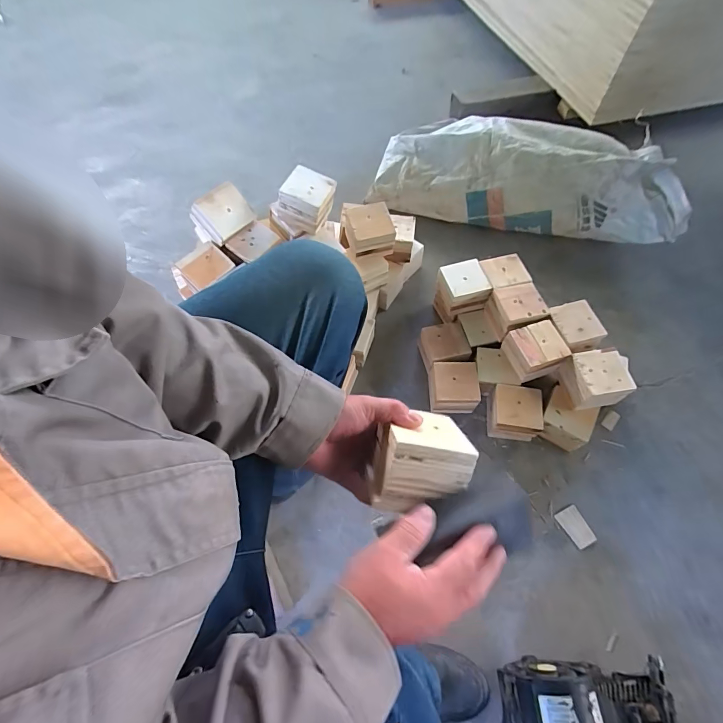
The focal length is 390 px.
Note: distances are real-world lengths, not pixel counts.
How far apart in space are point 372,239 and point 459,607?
0.72 m

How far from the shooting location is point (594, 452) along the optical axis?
2.751ft

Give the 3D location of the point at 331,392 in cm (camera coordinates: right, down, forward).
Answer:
(-3.1, 3.2, 40.1)

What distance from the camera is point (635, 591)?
709mm

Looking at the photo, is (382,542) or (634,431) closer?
(382,542)

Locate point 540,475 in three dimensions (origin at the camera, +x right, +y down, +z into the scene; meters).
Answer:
(0.377, 0.241, 0.816)

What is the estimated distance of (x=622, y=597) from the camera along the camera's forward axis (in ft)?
2.31

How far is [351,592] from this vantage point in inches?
11.94

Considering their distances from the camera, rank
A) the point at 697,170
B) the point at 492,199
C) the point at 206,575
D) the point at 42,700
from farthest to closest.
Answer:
the point at 697,170 → the point at 492,199 → the point at 206,575 → the point at 42,700

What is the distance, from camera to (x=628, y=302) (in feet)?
3.50

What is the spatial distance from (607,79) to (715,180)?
20.54 inches

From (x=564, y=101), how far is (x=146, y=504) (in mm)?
1981

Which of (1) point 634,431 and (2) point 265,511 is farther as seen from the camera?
(1) point 634,431

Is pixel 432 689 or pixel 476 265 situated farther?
pixel 476 265

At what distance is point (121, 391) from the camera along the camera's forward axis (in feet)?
0.86

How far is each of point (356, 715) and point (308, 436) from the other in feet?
0.70

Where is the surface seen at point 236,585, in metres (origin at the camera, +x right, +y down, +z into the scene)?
(-0.117, 0.210, 0.362)

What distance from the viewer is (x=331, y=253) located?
0.46m

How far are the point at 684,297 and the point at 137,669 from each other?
1.37 meters

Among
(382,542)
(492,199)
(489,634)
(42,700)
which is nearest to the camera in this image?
(42,700)

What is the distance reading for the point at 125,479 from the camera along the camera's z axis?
22.8 centimetres

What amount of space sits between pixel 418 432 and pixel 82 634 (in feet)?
0.96

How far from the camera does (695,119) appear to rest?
5.062 feet
